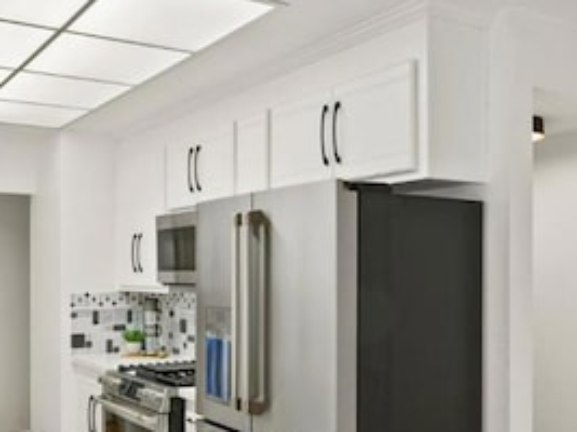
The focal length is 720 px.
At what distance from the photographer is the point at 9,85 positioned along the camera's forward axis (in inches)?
136

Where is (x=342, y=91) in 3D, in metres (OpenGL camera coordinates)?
(0.20, 0.48, -2.91)

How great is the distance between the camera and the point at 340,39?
2911 mm

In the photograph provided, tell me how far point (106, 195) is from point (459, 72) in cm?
291

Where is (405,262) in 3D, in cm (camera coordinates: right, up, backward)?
(38, -16, -250)

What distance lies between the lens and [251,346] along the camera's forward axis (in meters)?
2.58

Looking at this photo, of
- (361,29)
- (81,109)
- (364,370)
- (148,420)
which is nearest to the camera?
(364,370)

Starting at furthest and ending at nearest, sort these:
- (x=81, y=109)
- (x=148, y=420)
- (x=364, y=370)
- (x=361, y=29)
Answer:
(x=81, y=109)
(x=148, y=420)
(x=361, y=29)
(x=364, y=370)

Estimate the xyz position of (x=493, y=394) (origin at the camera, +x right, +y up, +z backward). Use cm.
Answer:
(74, -66, -270)

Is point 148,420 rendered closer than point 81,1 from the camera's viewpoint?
No

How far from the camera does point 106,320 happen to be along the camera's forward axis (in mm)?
4964

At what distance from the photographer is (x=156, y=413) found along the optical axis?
3.35 meters

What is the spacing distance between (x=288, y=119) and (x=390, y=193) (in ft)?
2.80

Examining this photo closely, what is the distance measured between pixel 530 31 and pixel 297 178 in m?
1.03

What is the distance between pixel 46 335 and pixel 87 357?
0.55 m

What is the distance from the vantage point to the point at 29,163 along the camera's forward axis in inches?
200

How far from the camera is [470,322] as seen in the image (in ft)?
8.81

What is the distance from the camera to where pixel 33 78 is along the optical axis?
3345mm

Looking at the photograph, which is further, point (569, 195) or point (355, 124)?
point (569, 195)

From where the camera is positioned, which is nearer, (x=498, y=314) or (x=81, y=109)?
(x=498, y=314)

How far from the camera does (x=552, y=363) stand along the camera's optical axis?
386 centimetres

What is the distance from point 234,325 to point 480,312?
904 millimetres

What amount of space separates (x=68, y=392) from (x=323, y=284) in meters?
2.97
